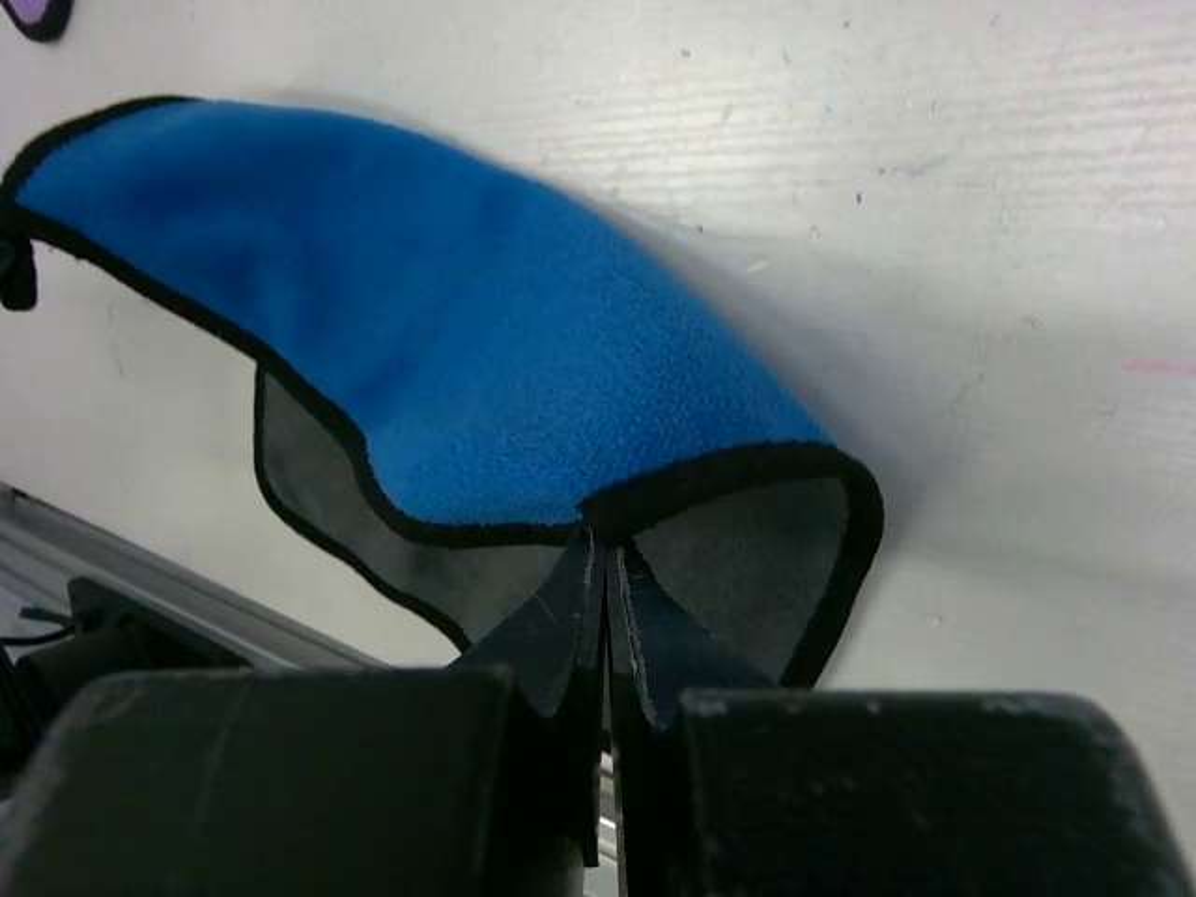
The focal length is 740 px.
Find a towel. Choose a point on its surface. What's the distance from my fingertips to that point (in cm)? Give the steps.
Where the fingertips would meet: pixel (606, 548), depth ≈ 14.9 cm
Towel: pixel (492, 382), depth ≈ 20.5 cm
Ahead = object depth - fingertip depth = 20.5 - 14.9 = 5.6 cm
Right of the fingertips ≈ -3.2 cm
Down from the fingertips ≈ -4.0 cm
Distance = √(ahead² + right² + down²) = √(5.6² + (-3.2)² + (-4.0)²) = 7.6 cm
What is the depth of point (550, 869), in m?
0.063
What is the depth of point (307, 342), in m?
0.244
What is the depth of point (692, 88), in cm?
20.7
